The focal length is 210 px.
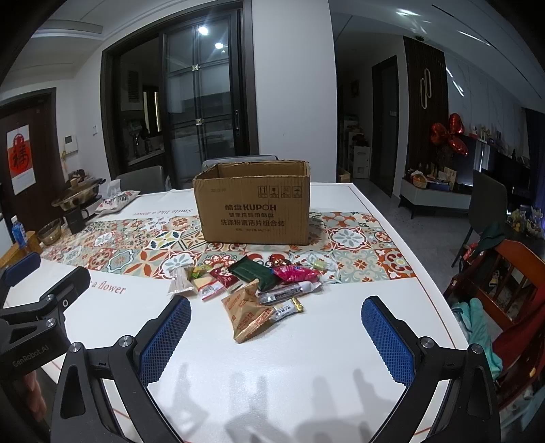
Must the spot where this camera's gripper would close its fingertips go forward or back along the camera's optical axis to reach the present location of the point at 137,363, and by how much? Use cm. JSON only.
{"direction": "back", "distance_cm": 7.7}

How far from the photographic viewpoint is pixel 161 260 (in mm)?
411

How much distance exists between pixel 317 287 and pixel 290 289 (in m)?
0.052

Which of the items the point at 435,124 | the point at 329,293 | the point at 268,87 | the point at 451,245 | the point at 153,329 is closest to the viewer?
the point at 153,329

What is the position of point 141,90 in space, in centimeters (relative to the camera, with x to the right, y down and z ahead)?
(-199.6, -215.6, 208.6)

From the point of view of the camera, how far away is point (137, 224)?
23.06 inches

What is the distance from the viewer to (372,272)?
35.3 cm

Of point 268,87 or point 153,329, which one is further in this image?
point 268,87

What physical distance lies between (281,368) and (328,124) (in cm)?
155.2

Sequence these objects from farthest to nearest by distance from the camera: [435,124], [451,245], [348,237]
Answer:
[435,124]
[451,245]
[348,237]

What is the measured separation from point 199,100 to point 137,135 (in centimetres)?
189.8

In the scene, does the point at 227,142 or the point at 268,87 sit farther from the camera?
the point at 227,142

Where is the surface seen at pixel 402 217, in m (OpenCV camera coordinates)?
(1.463, -0.203, 2.113)

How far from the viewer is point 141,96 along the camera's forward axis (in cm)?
213.1

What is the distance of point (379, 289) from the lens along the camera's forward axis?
0.313m

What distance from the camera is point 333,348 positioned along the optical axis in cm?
23.5

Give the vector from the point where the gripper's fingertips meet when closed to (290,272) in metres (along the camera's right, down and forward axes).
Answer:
(0.022, 0.022, 0.193)

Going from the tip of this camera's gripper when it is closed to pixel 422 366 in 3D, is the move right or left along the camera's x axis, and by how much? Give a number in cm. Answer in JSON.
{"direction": "right", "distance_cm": 5.1}

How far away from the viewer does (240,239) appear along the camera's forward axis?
1.468 ft

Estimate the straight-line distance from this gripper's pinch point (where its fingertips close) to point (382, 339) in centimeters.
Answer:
7.0

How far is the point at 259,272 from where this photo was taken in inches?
13.87

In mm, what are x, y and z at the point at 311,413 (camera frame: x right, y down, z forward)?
(39, 194, 164)

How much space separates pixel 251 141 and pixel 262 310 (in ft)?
4.767

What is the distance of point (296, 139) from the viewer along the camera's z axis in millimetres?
1438

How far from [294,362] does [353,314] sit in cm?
11.4

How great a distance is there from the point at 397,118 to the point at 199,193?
2886mm

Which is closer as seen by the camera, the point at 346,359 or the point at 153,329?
the point at 153,329
